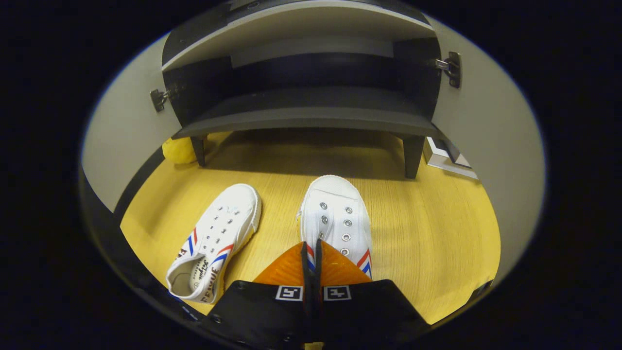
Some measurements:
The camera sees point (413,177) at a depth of 233 mm.
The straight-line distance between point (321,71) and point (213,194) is 391 mm.
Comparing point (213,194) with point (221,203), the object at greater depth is point (213,194).
